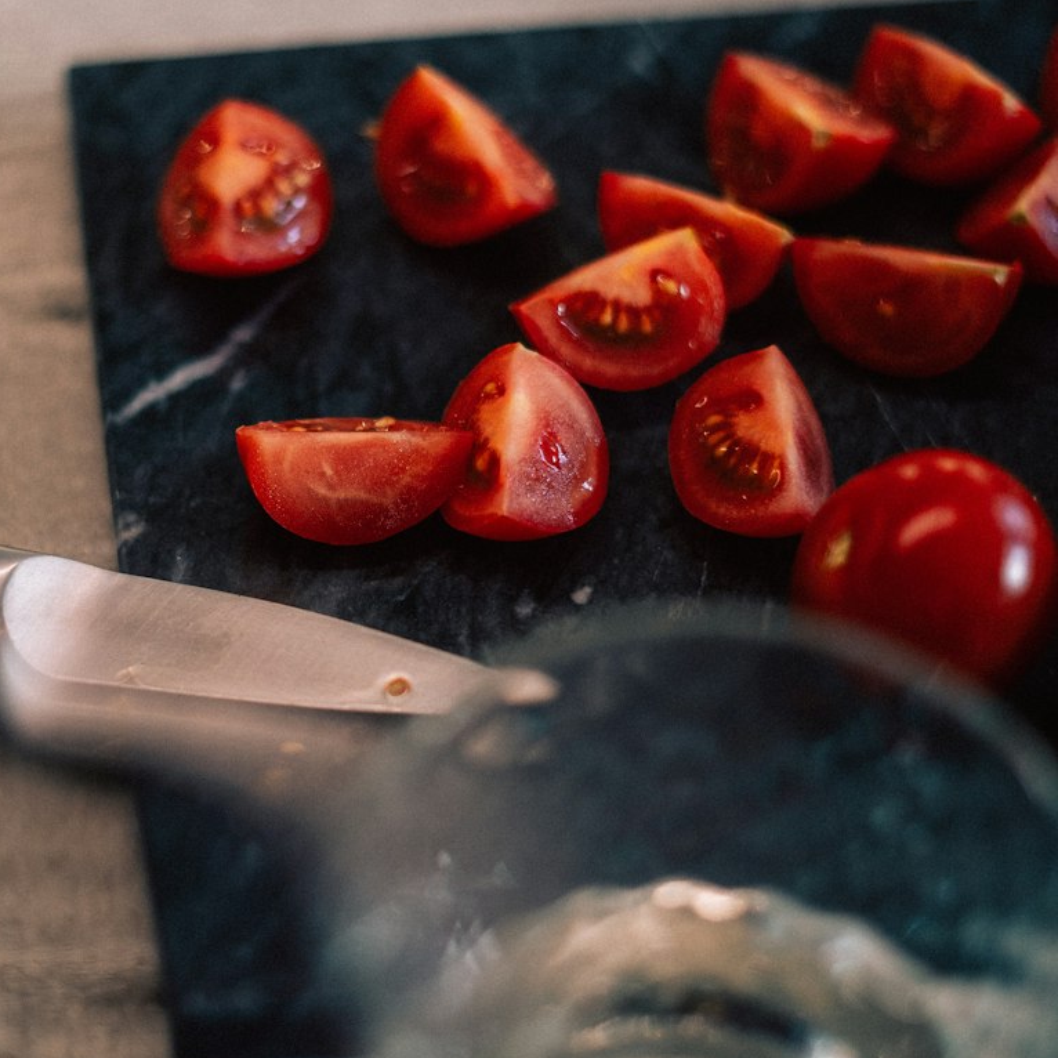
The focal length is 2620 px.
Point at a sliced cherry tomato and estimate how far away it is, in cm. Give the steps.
Position in the image: (351, 474)
Opposite edges: (247, 474), (462, 473)
Size in pixels = √((462 − 247)² + (474 − 473)²) = 215 px
True size ≈ 3.8 cm
Depth = focal length × true size / size in pixels = 2620 × 3.8 / 215 = 46.3 cm
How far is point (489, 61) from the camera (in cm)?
57.7
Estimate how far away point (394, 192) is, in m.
0.54
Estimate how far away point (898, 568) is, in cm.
43.2
